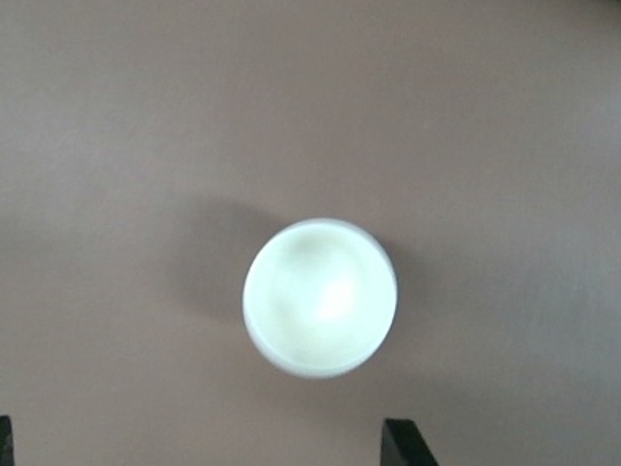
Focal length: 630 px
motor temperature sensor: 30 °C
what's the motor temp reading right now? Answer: 30 °C
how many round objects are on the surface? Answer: just one
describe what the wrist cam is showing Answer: A round white object, possibly a small cup or bowl, sits on a plain brownish-grey surface, with dark gripper tips at the bottom edge.
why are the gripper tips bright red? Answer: they're not red, they're black
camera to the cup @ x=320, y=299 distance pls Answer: 14.1 inches.
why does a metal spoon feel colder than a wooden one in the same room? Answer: Metal conducts heat away from your hand faster than wood does.
